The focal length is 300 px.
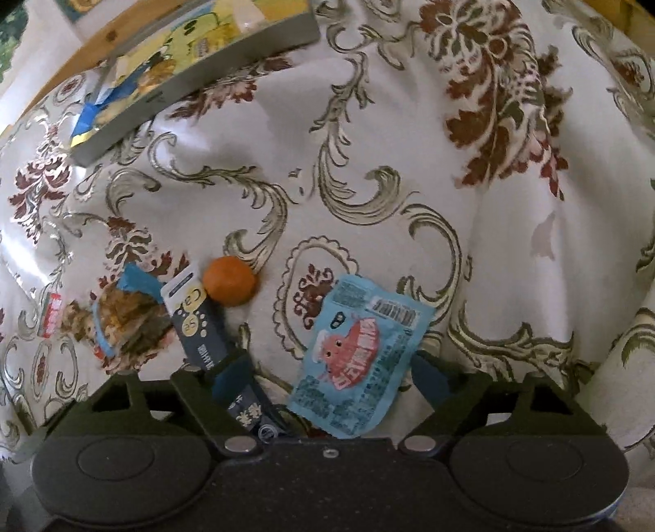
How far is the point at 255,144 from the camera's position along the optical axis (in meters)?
0.227

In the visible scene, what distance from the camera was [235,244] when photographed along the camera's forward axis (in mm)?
240

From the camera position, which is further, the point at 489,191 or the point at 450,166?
the point at 450,166

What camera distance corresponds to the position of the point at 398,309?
17.3cm

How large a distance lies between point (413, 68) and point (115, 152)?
36.1 cm

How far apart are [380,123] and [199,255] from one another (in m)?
0.188

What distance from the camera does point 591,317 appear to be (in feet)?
0.333

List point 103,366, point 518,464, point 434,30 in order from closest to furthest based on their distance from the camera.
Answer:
1. point 518,464
2. point 434,30
3. point 103,366

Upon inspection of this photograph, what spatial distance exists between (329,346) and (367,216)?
9.0 centimetres

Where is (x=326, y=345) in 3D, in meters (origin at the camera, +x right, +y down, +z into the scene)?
(-0.003, 0.036, 0.175)

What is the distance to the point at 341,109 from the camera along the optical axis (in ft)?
0.703

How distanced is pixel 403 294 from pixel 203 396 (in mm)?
131

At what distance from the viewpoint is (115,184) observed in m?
0.221

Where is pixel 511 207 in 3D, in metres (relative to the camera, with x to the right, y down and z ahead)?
(0.078, -0.033, 0.113)

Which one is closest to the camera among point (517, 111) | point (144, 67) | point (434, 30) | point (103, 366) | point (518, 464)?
point (518, 464)

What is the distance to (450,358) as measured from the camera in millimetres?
132

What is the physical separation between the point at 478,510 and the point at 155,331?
0.256 metres

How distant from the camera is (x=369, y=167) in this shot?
215 mm

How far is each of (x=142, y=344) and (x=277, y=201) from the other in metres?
0.172

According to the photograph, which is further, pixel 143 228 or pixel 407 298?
pixel 143 228

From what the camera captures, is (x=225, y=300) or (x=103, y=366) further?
(x=103, y=366)

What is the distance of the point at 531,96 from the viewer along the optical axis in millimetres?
105

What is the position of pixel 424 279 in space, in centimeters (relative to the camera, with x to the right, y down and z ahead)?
(5.5, -0.2, 17.6)
